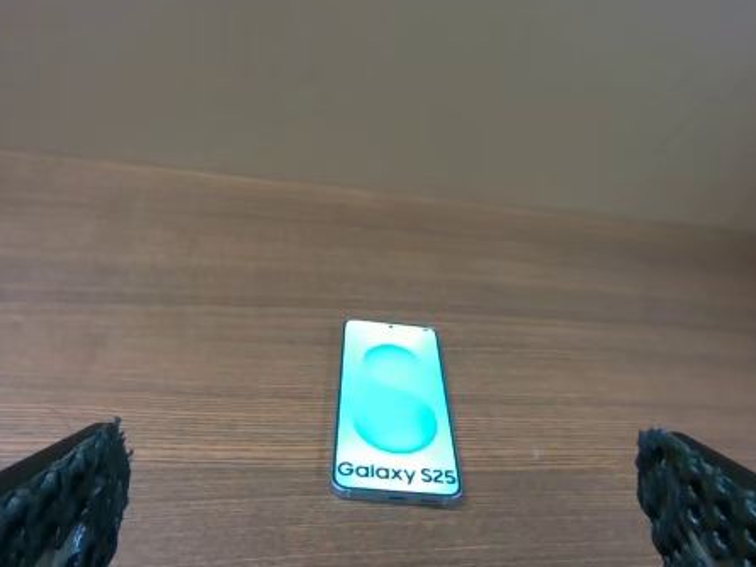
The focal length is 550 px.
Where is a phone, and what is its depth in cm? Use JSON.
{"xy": [396, 454], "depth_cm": 30.8}
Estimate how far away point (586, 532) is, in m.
0.289
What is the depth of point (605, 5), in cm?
55.4
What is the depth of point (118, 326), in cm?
36.1
